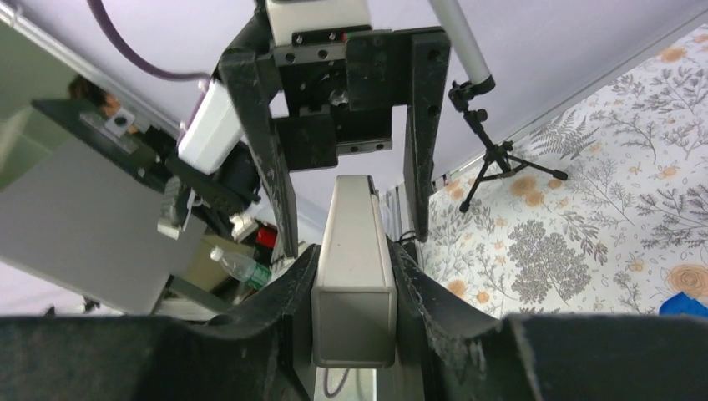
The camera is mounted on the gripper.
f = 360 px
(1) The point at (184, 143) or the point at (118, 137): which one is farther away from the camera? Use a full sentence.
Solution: Comparing the point at (184, 143) with the point at (118, 137), the object at greater depth is the point at (118, 137).
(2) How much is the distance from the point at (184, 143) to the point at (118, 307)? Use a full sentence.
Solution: The 3D distance between the point at (184, 143) and the point at (118, 307) comes to 2.009 m.
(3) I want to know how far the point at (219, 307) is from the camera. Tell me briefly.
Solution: The depth of the point at (219, 307) is 2.377 m.
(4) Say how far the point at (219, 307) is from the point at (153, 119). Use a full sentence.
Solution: The segment joining the point at (219, 307) and the point at (153, 119) has a length of 1.855 m.
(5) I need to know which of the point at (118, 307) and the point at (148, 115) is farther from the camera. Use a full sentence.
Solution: Between the point at (118, 307) and the point at (148, 115), the one lying at greater depth is the point at (118, 307).
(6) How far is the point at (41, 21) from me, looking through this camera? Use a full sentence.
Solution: The point at (41, 21) lies at roughly 0.689 m from the camera.
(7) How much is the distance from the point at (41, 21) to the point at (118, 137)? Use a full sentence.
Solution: The point at (41, 21) and the point at (118, 137) are 0.243 m apart.
